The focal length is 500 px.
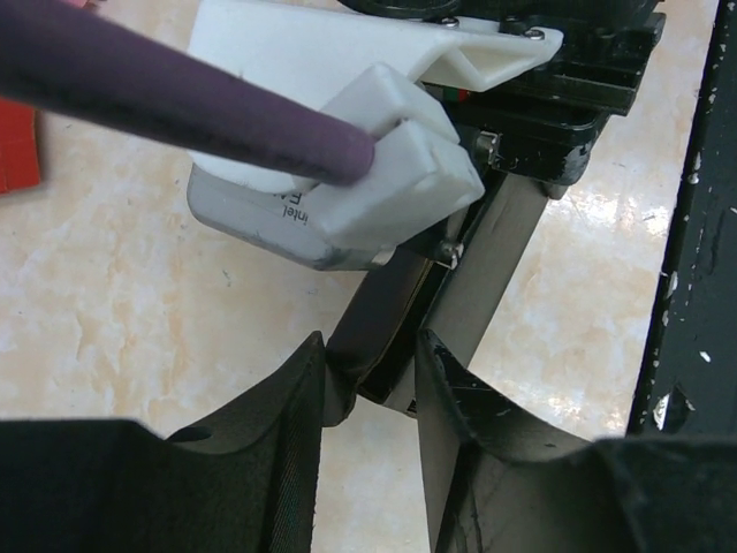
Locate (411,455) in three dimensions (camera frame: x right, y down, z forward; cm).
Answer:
(2.3, 9.5, 26.3)

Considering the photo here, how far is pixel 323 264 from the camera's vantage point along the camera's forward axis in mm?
93

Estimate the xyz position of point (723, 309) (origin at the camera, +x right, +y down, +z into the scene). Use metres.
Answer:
(0.182, 0.017, 0.251)

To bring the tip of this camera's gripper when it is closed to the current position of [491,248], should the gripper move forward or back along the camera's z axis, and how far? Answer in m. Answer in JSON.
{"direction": "forward", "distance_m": 0.029}

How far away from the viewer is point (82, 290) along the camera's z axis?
29.8cm

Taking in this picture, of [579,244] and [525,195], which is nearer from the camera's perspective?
[525,195]

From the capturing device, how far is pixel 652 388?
0.825 ft

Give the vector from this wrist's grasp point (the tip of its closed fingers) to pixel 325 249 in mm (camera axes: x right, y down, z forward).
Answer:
(-9, -24, -60)

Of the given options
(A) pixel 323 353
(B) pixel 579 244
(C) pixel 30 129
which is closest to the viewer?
(A) pixel 323 353

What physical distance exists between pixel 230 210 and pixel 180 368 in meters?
0.212

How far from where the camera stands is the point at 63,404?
29.0 cm

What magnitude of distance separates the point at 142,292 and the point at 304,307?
0.323 ft

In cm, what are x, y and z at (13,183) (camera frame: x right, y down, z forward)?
(-21.2, -5.5, 29.5)

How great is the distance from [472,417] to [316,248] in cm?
4.0

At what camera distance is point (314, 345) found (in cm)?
13.1

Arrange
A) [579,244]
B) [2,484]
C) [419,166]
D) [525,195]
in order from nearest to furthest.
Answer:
[2,484] → [419,166] → [525,195] → [579,244]

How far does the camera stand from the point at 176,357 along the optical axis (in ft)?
0.937

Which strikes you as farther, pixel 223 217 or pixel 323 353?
pixel 323 353

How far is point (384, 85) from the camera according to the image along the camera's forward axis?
0.063m

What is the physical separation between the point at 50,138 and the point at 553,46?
320 millimetres

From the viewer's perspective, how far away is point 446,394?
0.096 m

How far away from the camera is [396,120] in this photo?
6.4cm

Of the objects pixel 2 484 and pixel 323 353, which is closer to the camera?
pixel 2 484

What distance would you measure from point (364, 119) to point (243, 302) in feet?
0.770

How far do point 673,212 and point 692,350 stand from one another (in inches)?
2.88

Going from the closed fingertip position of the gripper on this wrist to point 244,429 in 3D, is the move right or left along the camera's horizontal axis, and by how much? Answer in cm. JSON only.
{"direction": "left", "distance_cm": 2.1}

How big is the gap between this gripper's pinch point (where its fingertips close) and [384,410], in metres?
0.130
